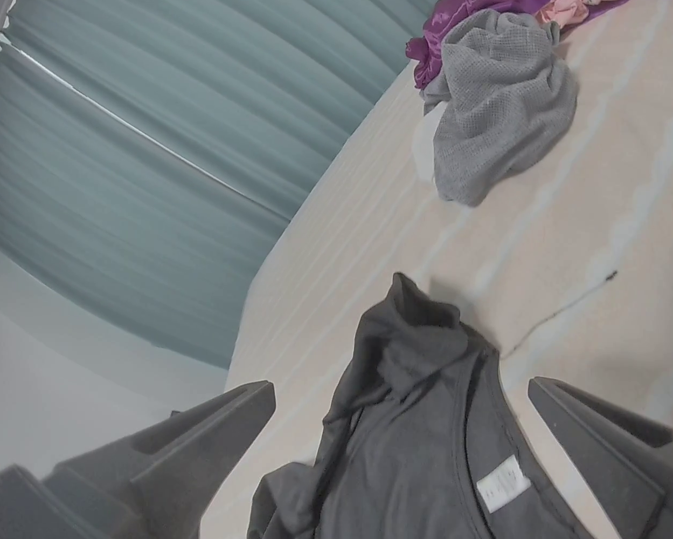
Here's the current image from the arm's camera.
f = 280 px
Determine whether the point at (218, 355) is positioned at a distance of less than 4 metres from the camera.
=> Yes
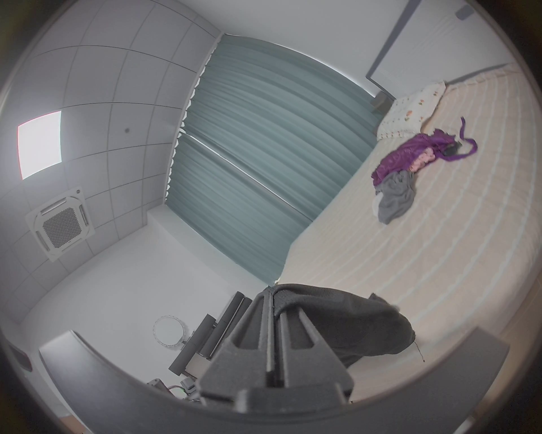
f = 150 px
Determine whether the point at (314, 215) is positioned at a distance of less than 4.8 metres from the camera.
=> Yes
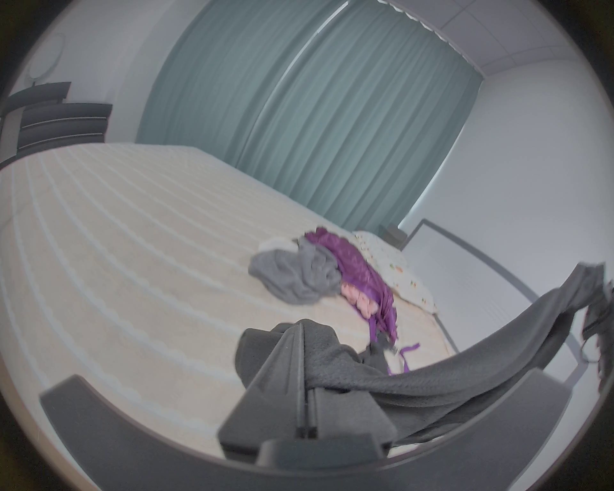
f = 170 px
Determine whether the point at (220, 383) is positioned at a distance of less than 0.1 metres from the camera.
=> No
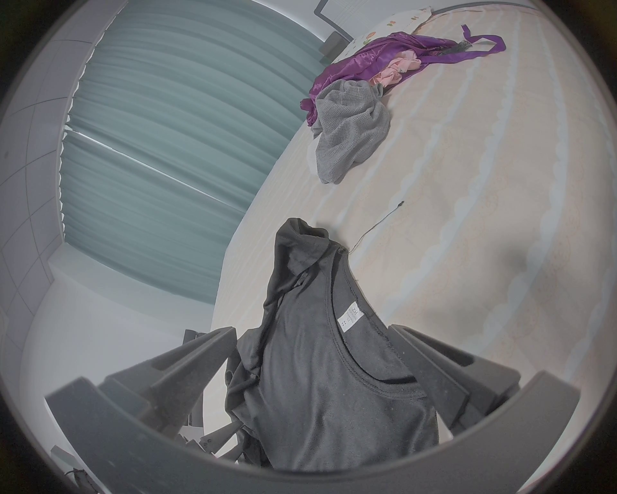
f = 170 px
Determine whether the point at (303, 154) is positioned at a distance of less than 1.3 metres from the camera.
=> Yes
